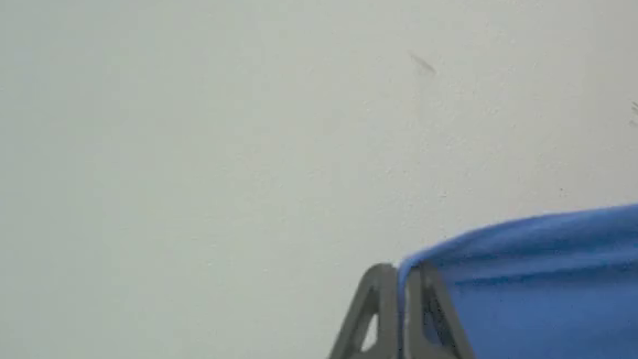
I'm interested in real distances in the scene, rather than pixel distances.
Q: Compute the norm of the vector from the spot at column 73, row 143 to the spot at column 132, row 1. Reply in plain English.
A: Going straight from the spot at column 73, row 143 to the spot at column 132, row 1 covers 89 millimetres.
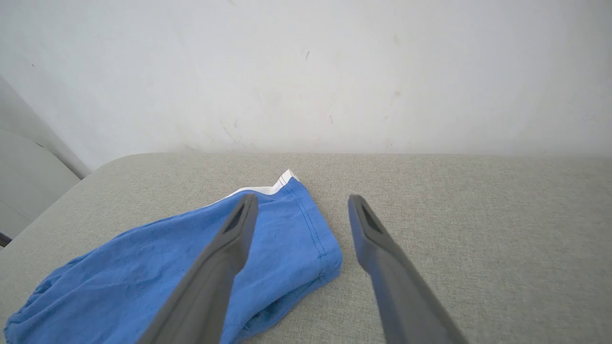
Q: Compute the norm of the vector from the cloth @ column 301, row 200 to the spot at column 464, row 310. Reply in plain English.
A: Going straight from the cloth @ column 301, row 200 to the spot at column 464, row 310 covers 186 millimetres.
